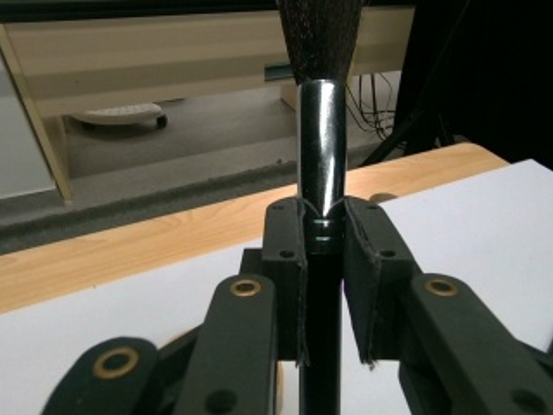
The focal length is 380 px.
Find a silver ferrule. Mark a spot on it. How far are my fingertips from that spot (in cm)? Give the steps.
Where the fingertips would meet: pixel (315, 232), depth ≈ 11.4 cm
Silver ferrule: pixel (322, 121), depth ≈ 8.7 cm
Forward = object depth - fingertip depth = 8.7 - 11.4 = -2.7 cm
Right of the fingertips ≈ -0.1 cm
Down from the fingertips ≈ -2.7 cm
Distance = √(forward² + right² + down²) = √((-2.7)² + (-0.1)² + (-2.7)²) = 3.8 cm
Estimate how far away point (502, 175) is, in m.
0.515
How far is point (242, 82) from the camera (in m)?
1.415
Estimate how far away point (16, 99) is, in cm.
108.6
